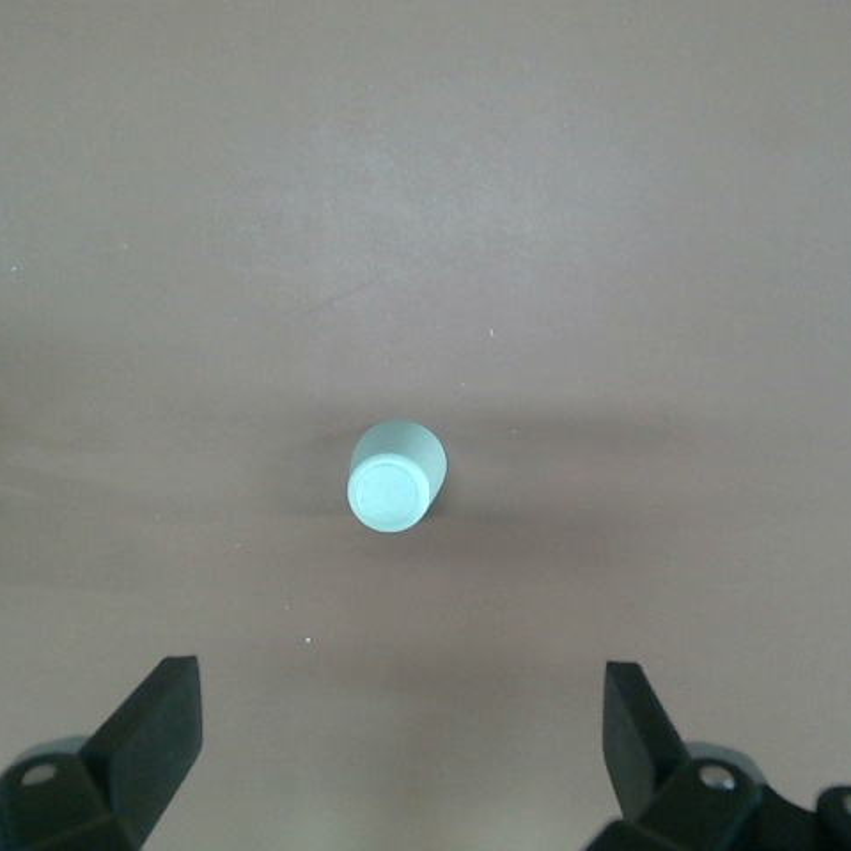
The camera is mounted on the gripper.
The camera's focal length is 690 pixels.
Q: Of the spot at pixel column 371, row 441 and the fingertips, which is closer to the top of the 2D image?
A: the spot at pixel column 371, row 441
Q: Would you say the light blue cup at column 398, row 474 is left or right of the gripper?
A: left
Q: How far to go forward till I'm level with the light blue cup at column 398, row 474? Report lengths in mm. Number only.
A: 302
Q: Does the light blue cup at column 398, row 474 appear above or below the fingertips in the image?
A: above
